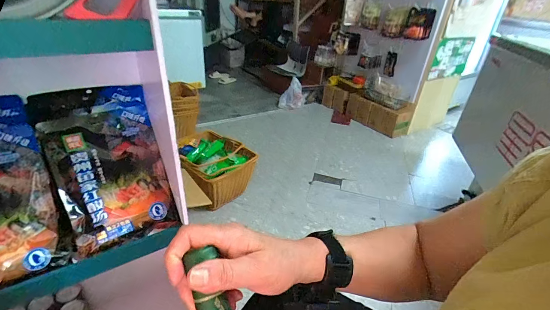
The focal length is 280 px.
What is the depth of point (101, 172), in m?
0.521
